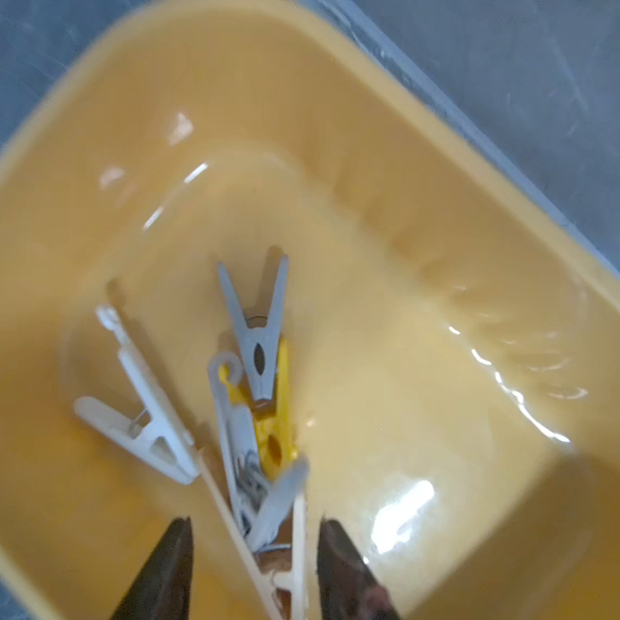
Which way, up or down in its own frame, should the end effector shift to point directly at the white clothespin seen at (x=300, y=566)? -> down
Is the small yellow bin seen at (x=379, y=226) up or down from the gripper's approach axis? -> up
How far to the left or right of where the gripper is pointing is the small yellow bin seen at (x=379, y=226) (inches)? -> right 1.8
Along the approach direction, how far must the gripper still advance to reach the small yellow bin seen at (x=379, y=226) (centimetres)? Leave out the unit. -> 8.6
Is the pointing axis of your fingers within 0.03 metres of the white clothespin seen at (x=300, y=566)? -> no
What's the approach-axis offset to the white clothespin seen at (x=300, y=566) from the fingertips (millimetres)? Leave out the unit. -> 29
